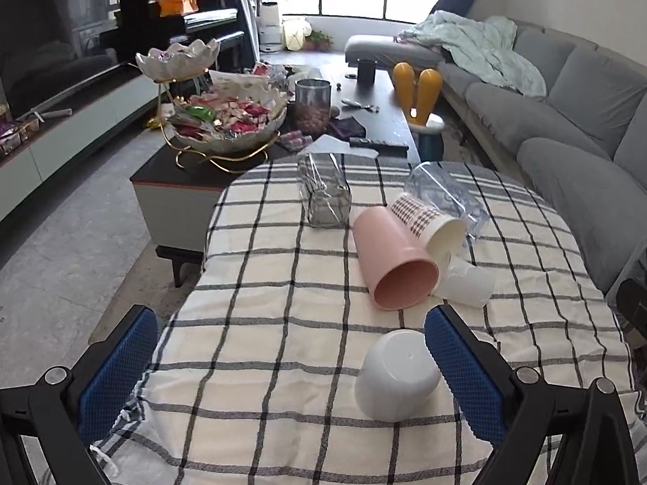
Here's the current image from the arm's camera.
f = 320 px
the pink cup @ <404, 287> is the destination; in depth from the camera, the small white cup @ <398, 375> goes farther
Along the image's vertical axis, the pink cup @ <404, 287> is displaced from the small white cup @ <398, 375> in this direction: up.
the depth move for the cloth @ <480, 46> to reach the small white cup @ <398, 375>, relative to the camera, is closer
